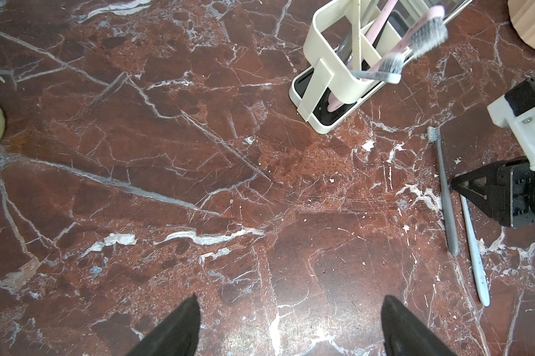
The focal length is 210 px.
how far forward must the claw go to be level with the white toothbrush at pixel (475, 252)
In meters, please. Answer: 0.180 meters
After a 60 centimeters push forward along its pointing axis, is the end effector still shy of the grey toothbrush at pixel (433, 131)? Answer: no
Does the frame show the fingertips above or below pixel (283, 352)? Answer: above
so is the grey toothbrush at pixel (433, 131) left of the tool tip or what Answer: no
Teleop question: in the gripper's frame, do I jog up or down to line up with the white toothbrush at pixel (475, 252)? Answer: down
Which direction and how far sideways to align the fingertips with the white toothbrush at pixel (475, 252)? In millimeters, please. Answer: right 279 millimeters
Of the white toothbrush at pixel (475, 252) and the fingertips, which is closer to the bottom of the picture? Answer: the fingertips
